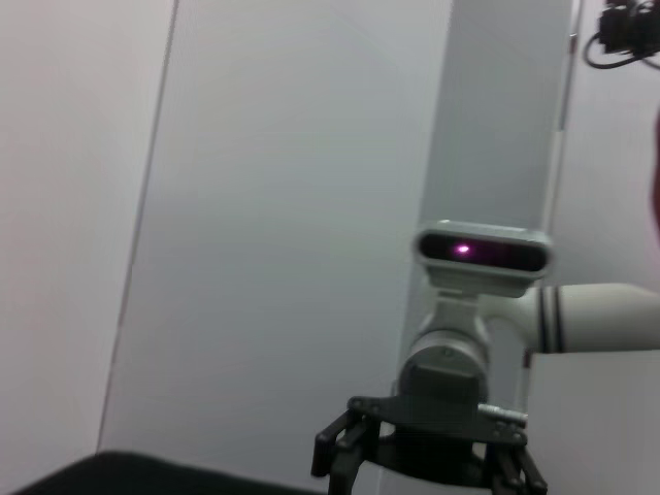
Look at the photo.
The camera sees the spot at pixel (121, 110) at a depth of 76 centimeters.
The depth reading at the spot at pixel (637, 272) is 95 centimeters.
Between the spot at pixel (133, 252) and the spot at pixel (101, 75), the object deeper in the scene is the spot at pixel (133, 252).
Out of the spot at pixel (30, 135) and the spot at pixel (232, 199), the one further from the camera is the spot at pixel (232, 199).
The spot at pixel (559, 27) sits 87 centimeters from the camera.
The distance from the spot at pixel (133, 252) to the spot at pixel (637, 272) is 73 centimeters.
